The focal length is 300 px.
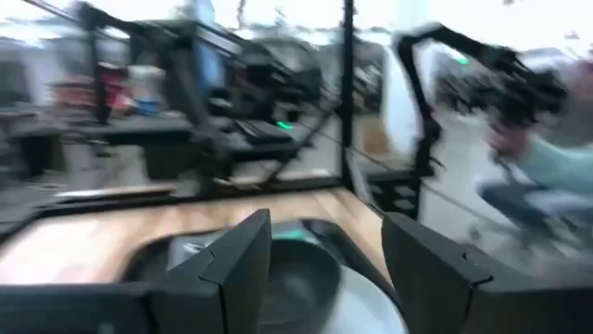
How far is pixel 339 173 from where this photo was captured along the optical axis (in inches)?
33.05

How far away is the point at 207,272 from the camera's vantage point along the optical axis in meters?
0.062

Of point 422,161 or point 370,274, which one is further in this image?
point 422,161

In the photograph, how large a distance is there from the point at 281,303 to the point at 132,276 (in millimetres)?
248

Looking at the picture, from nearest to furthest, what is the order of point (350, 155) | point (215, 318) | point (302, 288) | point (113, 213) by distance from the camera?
point (215, 318) < point (302, 288) < point (113, 213) < point (350, 155)

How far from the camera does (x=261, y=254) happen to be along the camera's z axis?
0.087m

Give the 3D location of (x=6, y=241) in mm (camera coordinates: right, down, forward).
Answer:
(-559, 137, 569)

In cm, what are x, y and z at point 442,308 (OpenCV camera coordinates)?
(3.3, 3.2, 6.8)

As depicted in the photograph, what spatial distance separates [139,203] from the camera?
27.81 inches

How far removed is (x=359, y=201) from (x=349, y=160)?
0.600 feet

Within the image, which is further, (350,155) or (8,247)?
(350,155)

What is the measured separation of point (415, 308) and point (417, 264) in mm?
13

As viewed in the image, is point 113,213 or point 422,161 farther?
point 422,161

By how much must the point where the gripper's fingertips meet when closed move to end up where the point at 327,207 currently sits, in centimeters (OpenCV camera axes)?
(5.2, 6.3, 55.0)

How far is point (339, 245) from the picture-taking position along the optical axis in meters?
0.486

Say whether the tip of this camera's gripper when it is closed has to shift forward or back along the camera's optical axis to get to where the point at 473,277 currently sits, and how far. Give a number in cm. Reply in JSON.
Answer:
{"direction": "back", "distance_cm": 5.0}

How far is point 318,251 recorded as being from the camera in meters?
0.361

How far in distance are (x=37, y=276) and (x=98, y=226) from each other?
0.523ft

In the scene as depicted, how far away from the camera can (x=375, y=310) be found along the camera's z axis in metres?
0.331

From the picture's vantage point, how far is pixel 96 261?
496 millimetres

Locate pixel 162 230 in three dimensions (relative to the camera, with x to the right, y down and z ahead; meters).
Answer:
(-0.269, 0.120, 0.589)

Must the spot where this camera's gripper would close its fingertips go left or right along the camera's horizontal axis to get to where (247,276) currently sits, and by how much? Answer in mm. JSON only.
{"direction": "left", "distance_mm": 23}

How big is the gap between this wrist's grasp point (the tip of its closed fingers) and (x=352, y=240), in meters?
0.422

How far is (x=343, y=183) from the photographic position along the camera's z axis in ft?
2.631

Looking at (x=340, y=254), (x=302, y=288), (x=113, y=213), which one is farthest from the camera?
(x=113, y=213)

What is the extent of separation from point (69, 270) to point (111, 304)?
577mm

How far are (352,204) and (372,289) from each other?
31.7 cm
